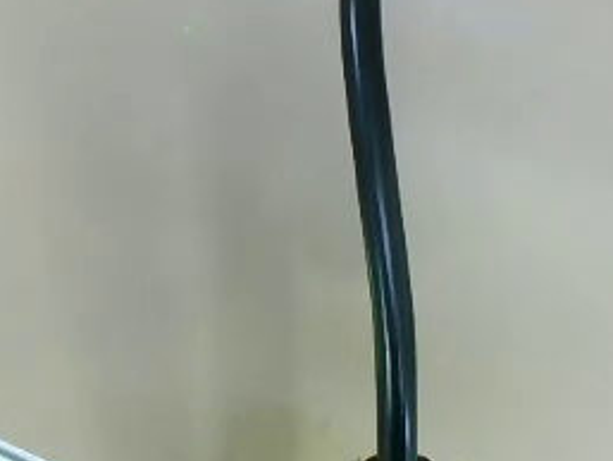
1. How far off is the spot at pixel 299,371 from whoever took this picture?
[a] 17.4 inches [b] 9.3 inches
b
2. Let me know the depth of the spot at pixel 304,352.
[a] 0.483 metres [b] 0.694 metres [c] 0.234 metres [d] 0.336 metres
c
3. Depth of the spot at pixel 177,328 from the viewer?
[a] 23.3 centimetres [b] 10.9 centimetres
a
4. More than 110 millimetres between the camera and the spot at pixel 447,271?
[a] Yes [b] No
a
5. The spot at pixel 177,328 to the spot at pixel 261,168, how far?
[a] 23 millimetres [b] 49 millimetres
b
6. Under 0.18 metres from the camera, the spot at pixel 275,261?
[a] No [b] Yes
a
